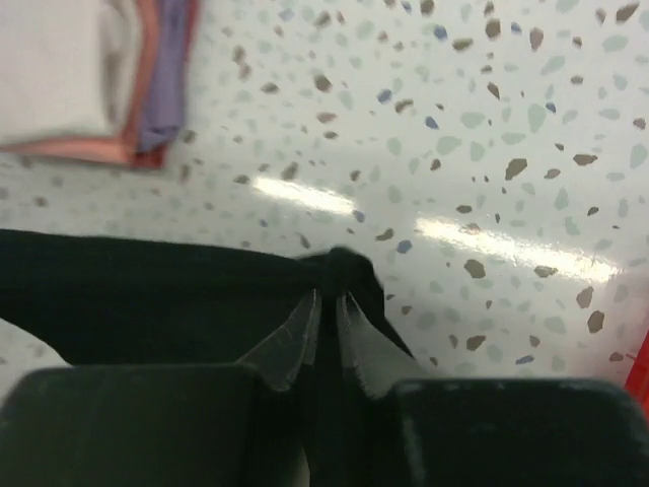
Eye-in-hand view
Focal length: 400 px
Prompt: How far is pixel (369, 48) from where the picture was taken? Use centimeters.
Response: about 42.1 cm

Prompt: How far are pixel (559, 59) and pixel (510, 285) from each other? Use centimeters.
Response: about 21.8 cm

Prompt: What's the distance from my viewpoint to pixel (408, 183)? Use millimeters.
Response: about 407 mm

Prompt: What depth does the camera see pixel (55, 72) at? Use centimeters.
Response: about 40.1 cm

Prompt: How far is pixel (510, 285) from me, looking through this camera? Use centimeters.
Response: about 37.8 cm

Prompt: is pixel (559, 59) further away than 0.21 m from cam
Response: yes

